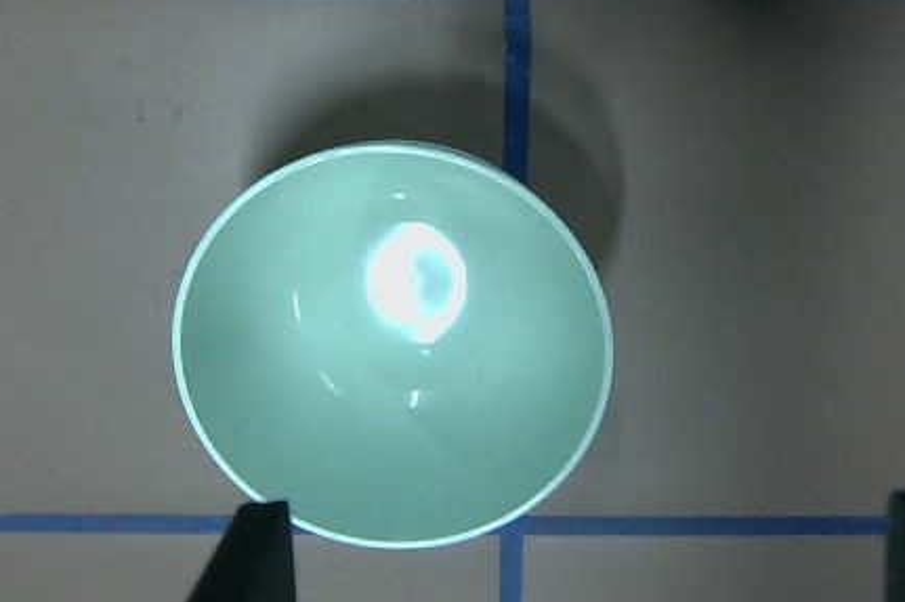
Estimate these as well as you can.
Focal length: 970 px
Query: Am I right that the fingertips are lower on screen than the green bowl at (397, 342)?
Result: Yes.
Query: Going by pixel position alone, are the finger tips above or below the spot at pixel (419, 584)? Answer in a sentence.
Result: In the picture, the finger tips are above the spot at pixel (419, 584).
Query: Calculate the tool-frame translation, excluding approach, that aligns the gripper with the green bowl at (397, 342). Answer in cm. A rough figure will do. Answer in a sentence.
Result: The alignment correction needed for the green bowl at (397, 342) in the gripper's frame is 6 cm to the left and 4 cm down.
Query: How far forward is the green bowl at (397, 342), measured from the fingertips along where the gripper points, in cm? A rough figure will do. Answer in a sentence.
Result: The fingertips would draw level with the green bowl at (397, 342) after a forward move of 23 cm.
